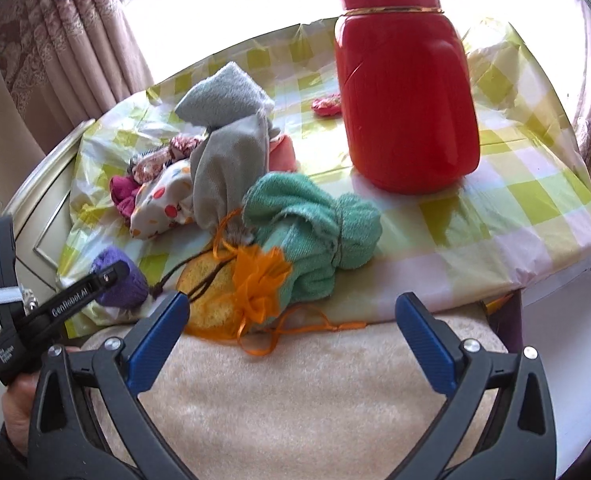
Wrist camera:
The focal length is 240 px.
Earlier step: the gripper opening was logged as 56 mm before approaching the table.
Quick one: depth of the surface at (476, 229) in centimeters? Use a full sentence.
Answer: Seen from the camera, the surface at (476, 229) lies at a depth of 17.0 cm.
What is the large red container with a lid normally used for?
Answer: Storing things
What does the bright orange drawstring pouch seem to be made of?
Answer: Sheer mesh fabric
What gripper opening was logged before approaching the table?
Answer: 56 mm
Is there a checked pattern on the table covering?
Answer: Yes, there is
